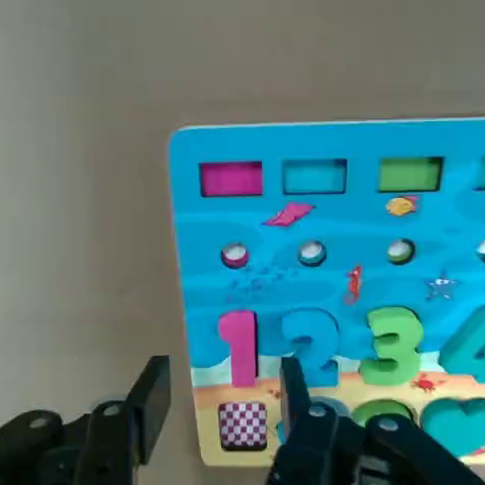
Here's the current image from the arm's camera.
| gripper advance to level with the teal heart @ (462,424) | 2.8cm. |
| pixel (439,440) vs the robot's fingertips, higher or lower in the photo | Lower. |
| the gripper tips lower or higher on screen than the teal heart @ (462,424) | Higher. |
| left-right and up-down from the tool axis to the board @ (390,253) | 6.8cm right; 4.7cm up. |
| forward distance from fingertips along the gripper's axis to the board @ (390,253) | 1.5cm. |
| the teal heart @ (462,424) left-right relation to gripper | Right. |
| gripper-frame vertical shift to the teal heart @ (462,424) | 3.8cm down. |
